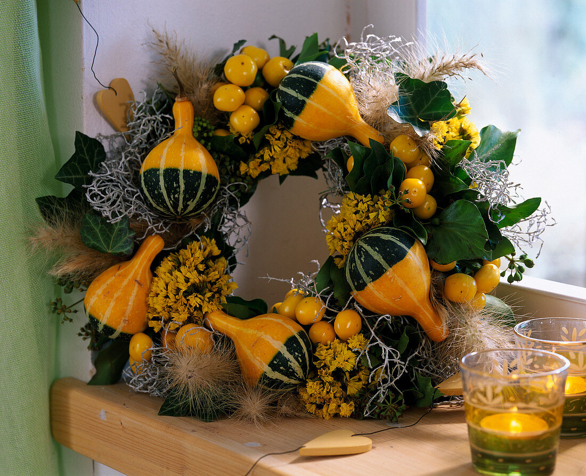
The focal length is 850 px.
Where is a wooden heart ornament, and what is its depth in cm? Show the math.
Location: (336, 444)
Edges: (299, 449), (371, 441)
Apparent size = sqrt((371 - 299)^2 + (449 - 441)^2) = 72 px
Physical size ≈ 4.5 cm
Depth = focal length * physical size / apparent size = 850 * 4.5 / 72 = 53.1 cm
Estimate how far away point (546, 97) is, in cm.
68.5
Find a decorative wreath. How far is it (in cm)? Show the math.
Location: (376, 232)
Edges: (39, 246), (538, 204)
Apparent size = sqrt((538 - 39)^2 + (246 - 204)^2) = 501 px
Physical size ≈ 35.7 cm
Depth = focal length * physical size / apparent size = 850 * 35.7 / 501 = 60.6 cm
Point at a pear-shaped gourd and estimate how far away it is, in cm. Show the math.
Location: (180, 169)
Edges: (175, 217), (180, 82)
Apparent size = sqrt((180 - 175)^2 + (217 - 82)^2) = 135 px
Physical size ≈ 9.7 cm
Depth = focal length * physical size / apparent size = 850 * 9.7 / 135 = 61.1 cm
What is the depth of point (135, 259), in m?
0.618
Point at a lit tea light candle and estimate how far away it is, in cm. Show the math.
Location: (514, 422)
Edges: (480, 421), (548, 425)
Apparent size = sqrt((548 - 480)^2 + (425 - 421)^2) = 68 px
Physical size ≈ 4.0 cm
Depth = focal length * physical size / apparent size = 850 * 4.0 / 68 = 50.0 cm
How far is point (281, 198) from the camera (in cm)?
76.3
